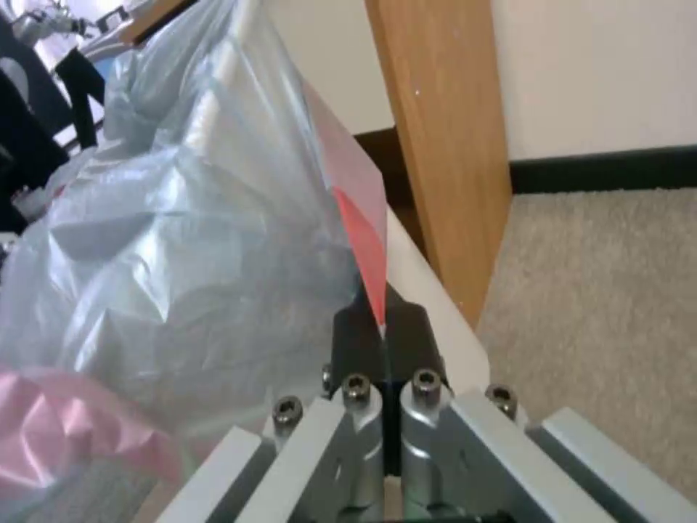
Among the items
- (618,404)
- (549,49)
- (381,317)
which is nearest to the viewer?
(381,317)

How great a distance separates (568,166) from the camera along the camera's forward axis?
600mm

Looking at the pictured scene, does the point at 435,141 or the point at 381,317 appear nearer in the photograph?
the point at 381,317

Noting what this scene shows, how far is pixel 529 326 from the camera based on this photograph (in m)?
0.495

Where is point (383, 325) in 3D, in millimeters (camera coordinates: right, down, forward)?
(12, 15, 116)

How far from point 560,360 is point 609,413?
69 millimetres

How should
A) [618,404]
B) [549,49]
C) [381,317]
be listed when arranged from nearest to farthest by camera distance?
[381,317] < [618,404] < [549,49]

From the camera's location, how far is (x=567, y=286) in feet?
1.664

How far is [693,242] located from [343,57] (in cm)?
50.2

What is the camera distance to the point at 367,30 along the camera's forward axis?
342 mm

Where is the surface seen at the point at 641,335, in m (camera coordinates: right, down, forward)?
(0.360, 0.065, 0.427)

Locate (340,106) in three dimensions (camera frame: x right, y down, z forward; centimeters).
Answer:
(-1.0, -13.8, 40.9)

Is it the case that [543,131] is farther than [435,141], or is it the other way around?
[543,131]

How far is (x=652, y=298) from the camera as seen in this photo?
0.448 meters

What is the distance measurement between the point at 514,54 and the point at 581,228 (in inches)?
9.72

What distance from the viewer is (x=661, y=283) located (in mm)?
455

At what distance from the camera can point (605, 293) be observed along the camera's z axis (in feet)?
1.564

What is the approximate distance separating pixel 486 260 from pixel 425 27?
0.289 m

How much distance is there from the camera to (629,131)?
0.574 metres

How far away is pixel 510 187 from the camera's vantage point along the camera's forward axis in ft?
2.135

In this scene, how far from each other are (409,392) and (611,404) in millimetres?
427

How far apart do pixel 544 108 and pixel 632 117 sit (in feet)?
0.422
